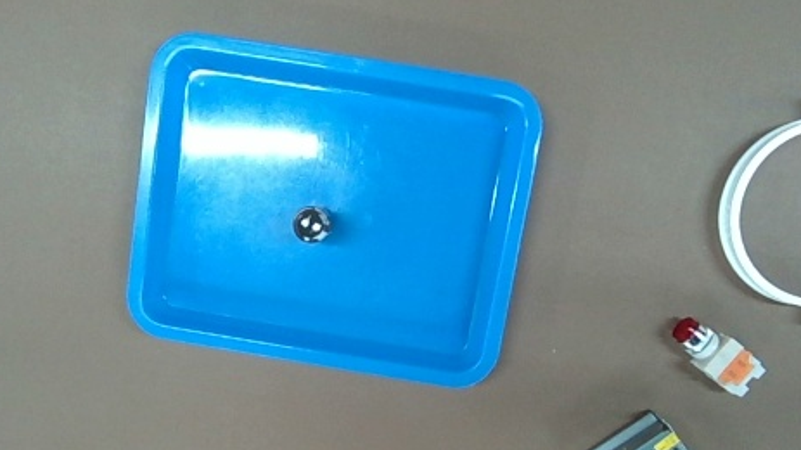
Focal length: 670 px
Would you mind estimating how wide the blue tray located at (165, 298) is? Roughly is fine. Tell me briefly.
=> I'd estimate 0.34 metres.
How far away does the blue tray located at (165, 298) sit from the point where this was shot? Roughly is fine. Tell me briefly.
=> About 0.62 metres.
